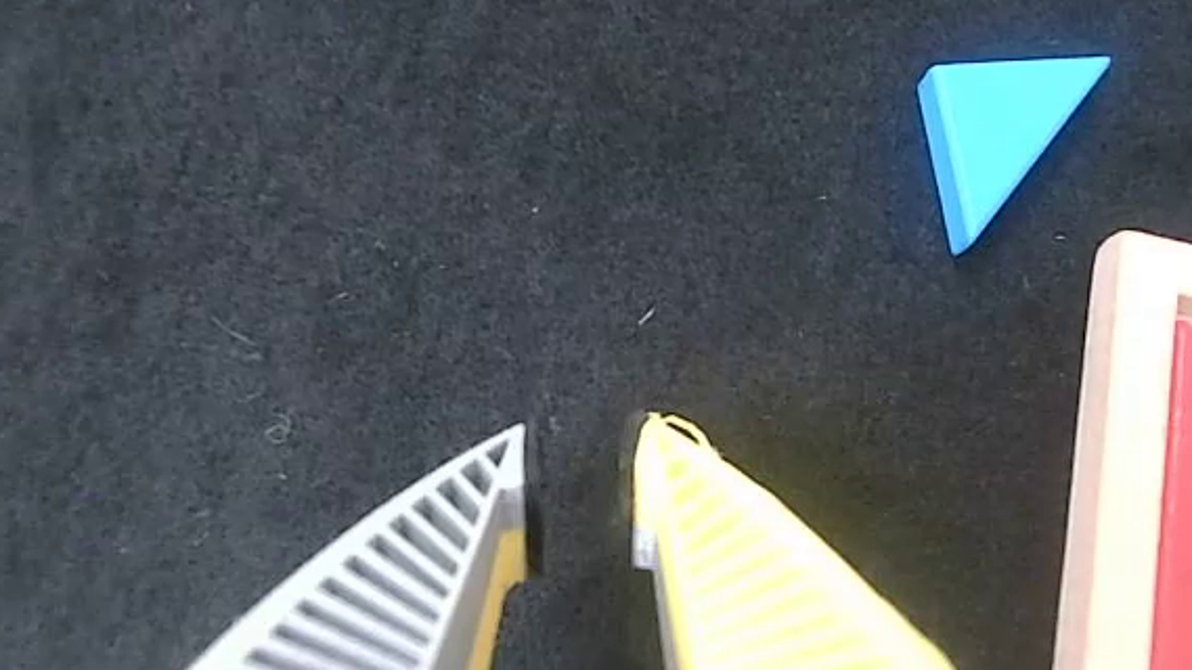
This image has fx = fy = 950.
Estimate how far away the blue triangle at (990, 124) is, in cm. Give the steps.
Physical size ≈ 2.5 cm
Edges: (924, 73), (1037, 160)
Size in the image = √((1037 − 924)² + (160 − 73)²) = 143 px
Distance from the camera = focal length × physical size / size in the image = 950 × 2.5 / 143 = 16.6 cm
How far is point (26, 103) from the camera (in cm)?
17.1
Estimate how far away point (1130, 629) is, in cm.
14.3
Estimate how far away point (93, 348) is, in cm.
15.8
